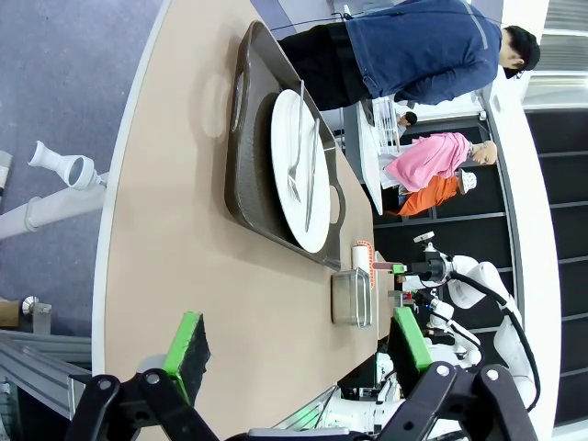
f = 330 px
the spot at pixel (314, 147) vs the spot at pixel (542, 41) nearer: The spot at pixel (314, 147).
est. distance the spot at pixel (314, 147) to the spot at pixel (545, 211): 421 centimetres.
distance camera to the spot at pixel (130, 221): 22 centimetres.
measured depth of the spot at pixel (52, 31): 85 centimetres.
3D dist the spot at pixel (353, 118) to the spot at pixel (548, 277): 363 centimetres.
